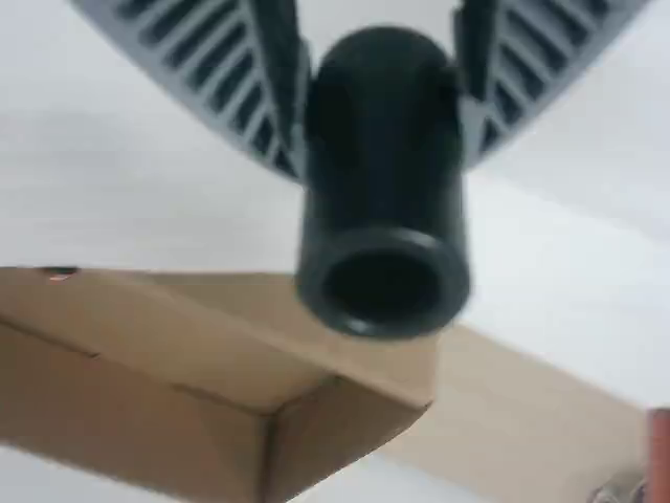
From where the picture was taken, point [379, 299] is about 3.0in away.
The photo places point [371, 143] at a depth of 2.7in.
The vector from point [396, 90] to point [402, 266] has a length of 1.1in.
